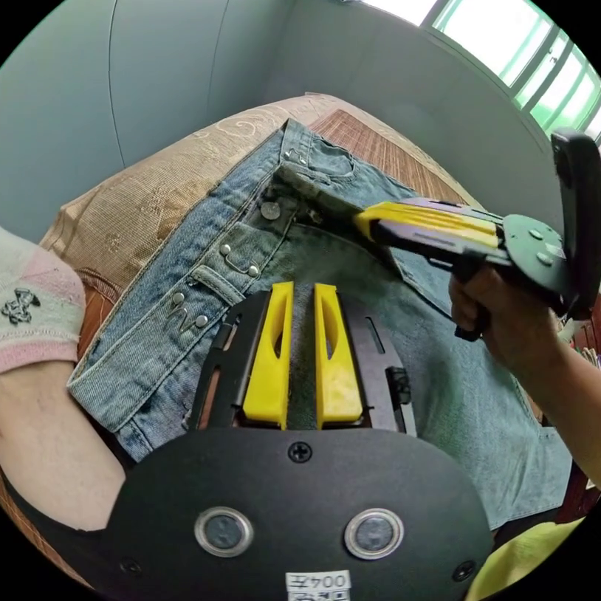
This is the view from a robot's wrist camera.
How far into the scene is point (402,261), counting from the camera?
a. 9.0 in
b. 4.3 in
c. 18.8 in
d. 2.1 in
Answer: a
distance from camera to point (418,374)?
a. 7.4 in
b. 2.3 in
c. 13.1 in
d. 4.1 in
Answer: a
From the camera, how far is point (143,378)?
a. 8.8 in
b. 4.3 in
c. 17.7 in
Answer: b
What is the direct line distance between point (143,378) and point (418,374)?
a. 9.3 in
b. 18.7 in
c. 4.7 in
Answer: a
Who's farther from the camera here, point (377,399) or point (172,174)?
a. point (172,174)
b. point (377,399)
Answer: a
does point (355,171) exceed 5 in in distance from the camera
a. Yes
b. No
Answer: a
